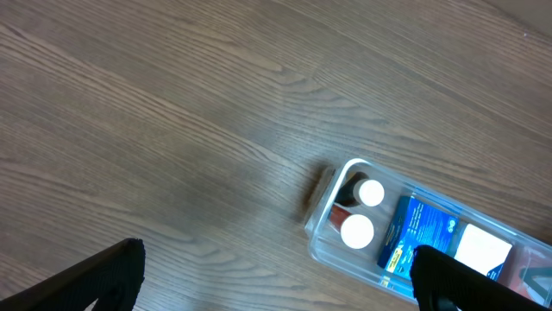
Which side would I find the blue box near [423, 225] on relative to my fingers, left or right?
Right.
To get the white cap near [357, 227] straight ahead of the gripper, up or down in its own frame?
Down.
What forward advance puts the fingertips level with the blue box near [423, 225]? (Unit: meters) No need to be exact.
0.25 m.
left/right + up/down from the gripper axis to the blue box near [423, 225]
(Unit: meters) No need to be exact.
Right by 0.21 m, down by 0.19 m.
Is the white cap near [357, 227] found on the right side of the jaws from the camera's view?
Yes.
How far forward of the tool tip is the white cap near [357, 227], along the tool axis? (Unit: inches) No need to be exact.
6 in.
